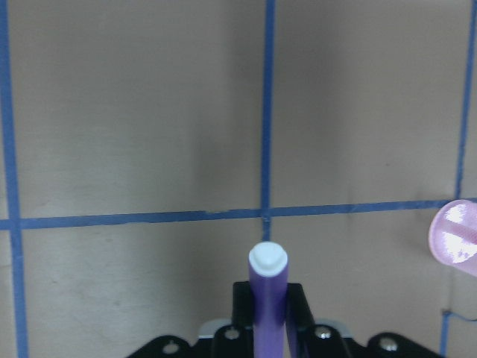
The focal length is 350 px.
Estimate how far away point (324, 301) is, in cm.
39.7
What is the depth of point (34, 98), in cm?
31.1
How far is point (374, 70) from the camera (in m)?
0.38
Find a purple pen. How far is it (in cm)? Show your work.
Pixel: (267, 257)
Endpoints: (254, 299), (285, 299)
Apparent span = 285 - 254 = 31 px
True span: about 1.3 cm
Depth = focal length * true span / apparent span = 350 * 1.3 / 31 = 14.7 cm
